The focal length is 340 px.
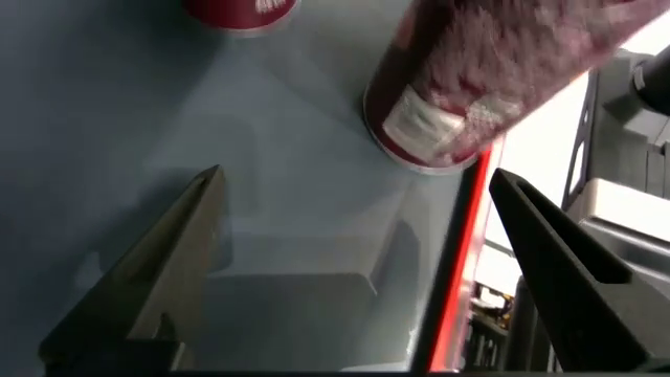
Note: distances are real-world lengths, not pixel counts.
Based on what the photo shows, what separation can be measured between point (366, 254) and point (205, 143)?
0.086m

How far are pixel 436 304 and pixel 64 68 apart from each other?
197 millimetres

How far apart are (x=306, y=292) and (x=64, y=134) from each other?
0.121m

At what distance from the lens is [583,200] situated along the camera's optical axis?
15.39 inches

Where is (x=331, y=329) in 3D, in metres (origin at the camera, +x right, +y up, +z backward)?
(-0.001, -0.052, -0.135)

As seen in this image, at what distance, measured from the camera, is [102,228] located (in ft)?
0.442

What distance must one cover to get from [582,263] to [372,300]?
7.6 centimetres

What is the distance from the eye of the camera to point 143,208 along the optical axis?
0.139 metres

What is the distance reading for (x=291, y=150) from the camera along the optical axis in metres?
0.157

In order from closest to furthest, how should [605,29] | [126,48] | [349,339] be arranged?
[605,29], [349,339], [126,48]

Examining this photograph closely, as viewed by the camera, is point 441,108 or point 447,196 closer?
point 441,108

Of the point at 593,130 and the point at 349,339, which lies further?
the point at 593,130

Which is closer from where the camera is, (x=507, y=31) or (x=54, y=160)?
(x=507, y=31)

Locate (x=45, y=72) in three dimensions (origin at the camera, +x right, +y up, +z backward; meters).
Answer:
(-0.128, 0.055, -0.152)

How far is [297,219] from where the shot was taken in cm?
14.7

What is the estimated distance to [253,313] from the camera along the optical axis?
0.435 feet

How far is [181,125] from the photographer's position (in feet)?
0.501

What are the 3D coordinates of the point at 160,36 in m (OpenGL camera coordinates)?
(-0.084, 0.078, -0.165)

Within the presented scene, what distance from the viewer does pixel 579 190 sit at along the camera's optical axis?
40.1cm

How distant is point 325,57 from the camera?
0.176m

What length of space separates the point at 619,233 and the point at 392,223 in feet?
1.182

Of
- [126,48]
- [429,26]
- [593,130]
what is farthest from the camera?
[593,130]

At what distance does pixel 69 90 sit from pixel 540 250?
193 mm
